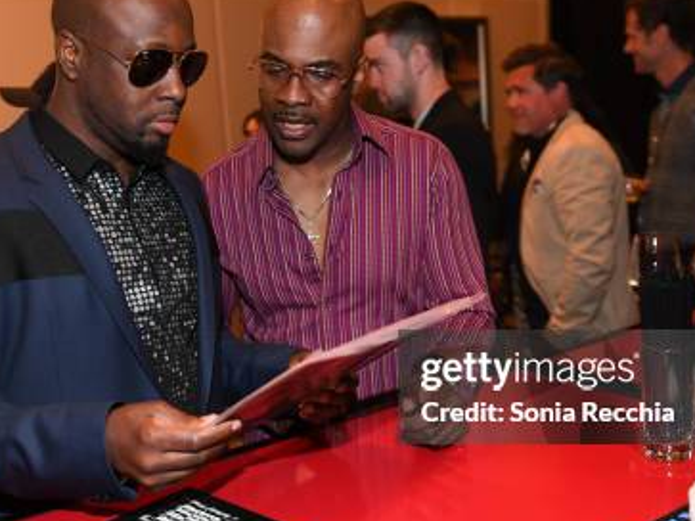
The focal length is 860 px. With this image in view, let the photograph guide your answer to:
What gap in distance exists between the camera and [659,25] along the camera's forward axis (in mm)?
3931

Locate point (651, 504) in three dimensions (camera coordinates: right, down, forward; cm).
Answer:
(43, 34, 125)

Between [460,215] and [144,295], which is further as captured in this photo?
[460,215]

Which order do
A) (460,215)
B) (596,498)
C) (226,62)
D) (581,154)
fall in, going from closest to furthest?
(596,498) < (460,215) < (581,154) < (226,62)

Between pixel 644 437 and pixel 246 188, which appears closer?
pixel 644 437

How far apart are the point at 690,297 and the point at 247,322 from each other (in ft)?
3.28

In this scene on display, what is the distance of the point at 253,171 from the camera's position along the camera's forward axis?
2.00 meters

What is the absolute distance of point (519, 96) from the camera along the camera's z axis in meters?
3.58

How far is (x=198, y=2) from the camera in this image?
4249 mm

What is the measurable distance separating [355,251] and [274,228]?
19 centimetres

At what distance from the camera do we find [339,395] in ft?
4.88

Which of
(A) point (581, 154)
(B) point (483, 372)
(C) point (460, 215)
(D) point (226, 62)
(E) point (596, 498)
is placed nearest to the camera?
(E) point (596, 498)

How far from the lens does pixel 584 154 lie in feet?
10.5

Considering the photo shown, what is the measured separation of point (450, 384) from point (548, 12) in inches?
211

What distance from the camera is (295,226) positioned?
194cm

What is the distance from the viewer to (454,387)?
59.1 inches

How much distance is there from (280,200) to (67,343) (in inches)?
28.7

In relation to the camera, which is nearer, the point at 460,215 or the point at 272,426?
the point at 272,426

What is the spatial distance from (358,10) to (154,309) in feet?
2.75

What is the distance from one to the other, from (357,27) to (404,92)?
128 centimetres

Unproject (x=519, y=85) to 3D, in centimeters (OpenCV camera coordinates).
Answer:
(70, -71, 357)

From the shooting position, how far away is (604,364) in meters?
1.75

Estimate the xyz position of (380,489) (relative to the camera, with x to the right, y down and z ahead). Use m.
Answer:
(0.05, 0.35, 1.32)
